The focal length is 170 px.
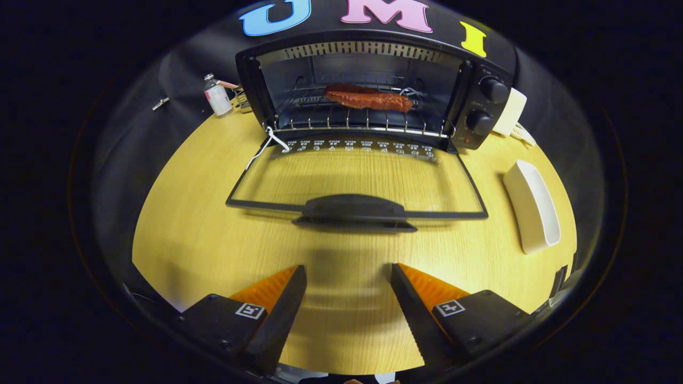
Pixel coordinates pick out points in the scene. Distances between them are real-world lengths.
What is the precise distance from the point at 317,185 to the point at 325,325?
18.6 centimetres

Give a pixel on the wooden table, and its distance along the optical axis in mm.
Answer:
[203, 234], 187 mm

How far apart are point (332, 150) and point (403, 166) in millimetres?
105

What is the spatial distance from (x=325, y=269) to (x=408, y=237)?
0.094 m

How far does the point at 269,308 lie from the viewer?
2.91 inches

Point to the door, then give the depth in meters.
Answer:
(355, 182), 0.217 meters

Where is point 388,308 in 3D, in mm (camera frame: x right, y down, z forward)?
(40, 120, 132)

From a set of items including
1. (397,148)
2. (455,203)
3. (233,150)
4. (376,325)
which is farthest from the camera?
(233,150)

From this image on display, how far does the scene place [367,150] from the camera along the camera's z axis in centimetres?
24.4

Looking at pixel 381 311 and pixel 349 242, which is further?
pixel 349 242

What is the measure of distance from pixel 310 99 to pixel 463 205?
317 mm

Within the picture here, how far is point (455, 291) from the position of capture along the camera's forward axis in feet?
0.267

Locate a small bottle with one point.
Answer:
[217,96]

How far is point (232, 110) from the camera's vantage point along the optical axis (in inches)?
16.21

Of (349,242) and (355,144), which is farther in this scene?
(355,144)

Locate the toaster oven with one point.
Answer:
[373, 90]

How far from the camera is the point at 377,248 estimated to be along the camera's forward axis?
0.171 meters

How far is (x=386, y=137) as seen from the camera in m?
0.228

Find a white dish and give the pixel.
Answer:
[531, 206]

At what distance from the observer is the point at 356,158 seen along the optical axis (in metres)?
0.238

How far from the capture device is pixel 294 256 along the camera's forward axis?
17.1 centimetres

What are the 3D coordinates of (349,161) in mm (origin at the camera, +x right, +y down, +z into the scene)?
(5, -60, 236)
